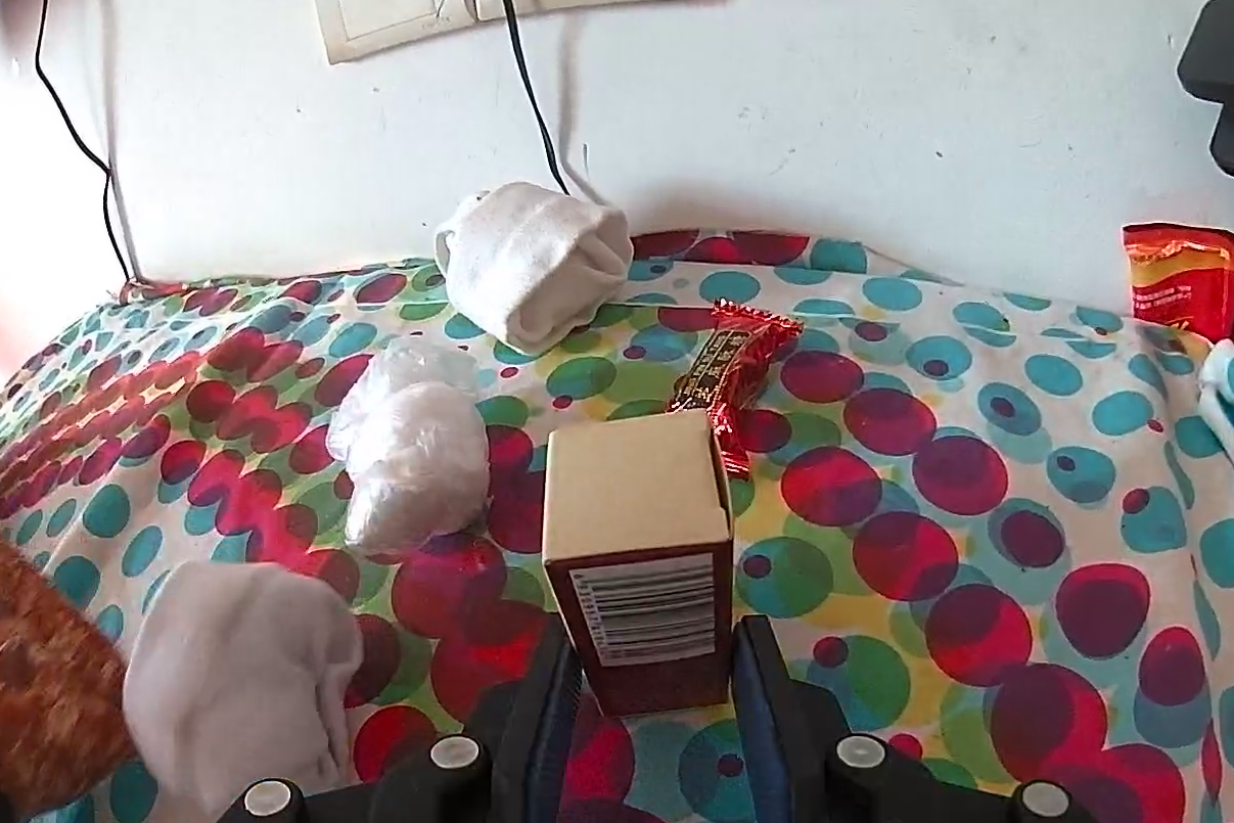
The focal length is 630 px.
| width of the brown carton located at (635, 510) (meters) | 0.027 |
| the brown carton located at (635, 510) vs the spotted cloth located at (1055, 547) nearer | brown carton |
